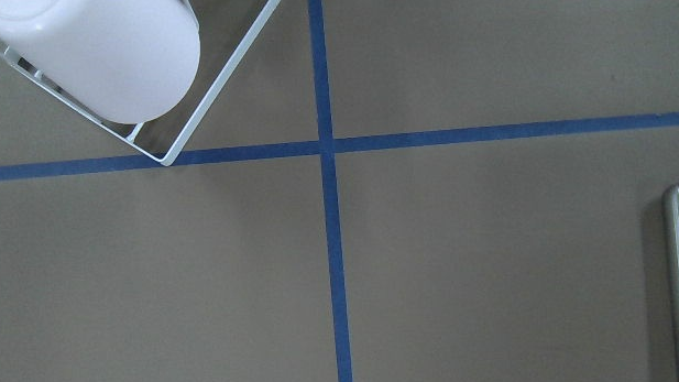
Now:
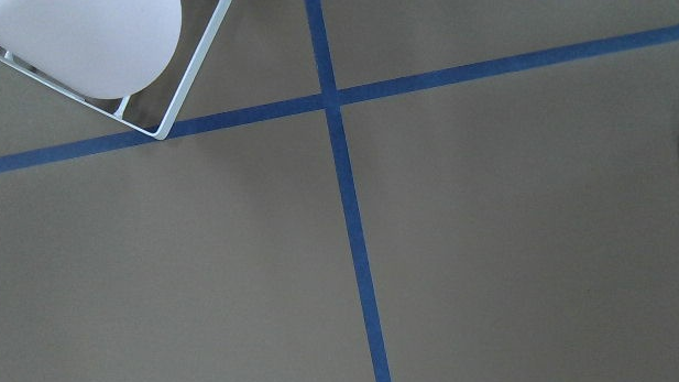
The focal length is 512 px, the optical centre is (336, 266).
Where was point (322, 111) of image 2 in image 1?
[318, 156]
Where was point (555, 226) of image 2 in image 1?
[522, 283]
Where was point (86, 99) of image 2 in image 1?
[103, 121]
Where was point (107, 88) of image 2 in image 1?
[123, 113]
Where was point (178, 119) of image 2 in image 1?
[185, 149]
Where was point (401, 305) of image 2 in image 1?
[372, 343]
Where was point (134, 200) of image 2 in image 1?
[134, 218]
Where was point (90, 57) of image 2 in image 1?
[113, 85]
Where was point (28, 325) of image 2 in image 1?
[16, 324]
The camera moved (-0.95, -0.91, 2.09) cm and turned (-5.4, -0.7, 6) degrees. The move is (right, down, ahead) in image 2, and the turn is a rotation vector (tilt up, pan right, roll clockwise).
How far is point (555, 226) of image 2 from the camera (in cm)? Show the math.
Same point in image 1: (522, 283)
Lens distortion: small
Corrected for the turn = (522, 283) rotated by (5.4, 0.7, -6) degrees = (528, 215)
Disparity in x = 528 − 555 = -27 px
Pixels from centre = 528 − 336 = 192 px
Depth = (focal length × move right − pixels from centre × move ahead) / disparity = (512 × (-0.95) − 192 × 2.09) / (-27) = (-486.4 − 401.28) / (-27) = -887.68 / (-27) = 32.9 cm
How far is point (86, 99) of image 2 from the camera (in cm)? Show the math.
Same point in image 1: (103, 121)
Lens distortion: small
Corrected for the turn = (103, 121) rotated by (5.4, 0.7, -6) degrees = (87, 94)
Disparity in y = 94 − 99 = -5 px, too small to triangulate
Estimated depth ≈ 32.6 cm
